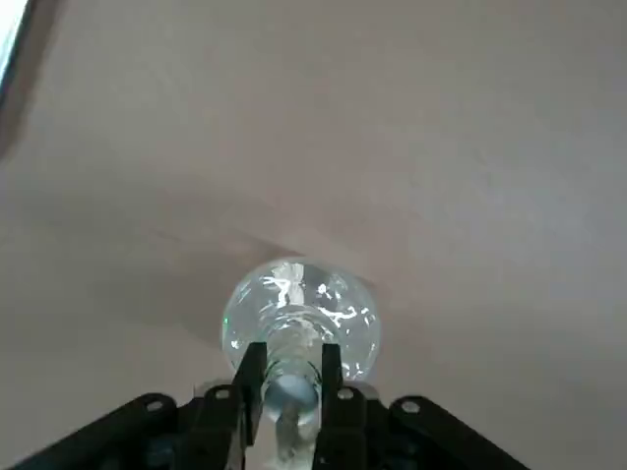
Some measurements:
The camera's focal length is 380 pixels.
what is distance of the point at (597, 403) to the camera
Approximately 25.5 cm.

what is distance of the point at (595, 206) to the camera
Approximately 24.1 cm.

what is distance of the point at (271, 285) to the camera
Approximately 21.2 cm.

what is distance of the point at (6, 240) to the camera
Approximately 23.8 cm.

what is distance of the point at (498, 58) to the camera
Approximately 23.1 cm.

